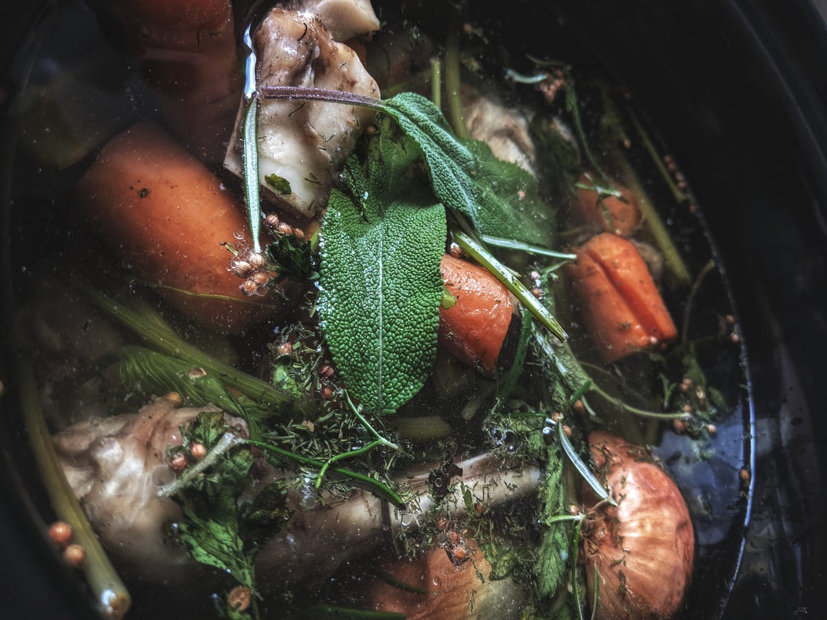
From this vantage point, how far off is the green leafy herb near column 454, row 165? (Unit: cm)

24.0 cm

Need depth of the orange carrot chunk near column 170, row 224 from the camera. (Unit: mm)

222 mm

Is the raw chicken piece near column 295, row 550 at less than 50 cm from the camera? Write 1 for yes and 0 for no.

1

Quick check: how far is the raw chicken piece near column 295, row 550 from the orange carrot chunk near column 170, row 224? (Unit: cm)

9.0 cm

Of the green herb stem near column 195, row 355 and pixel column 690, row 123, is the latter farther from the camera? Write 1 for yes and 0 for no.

1

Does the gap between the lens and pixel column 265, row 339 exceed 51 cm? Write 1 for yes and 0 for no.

0

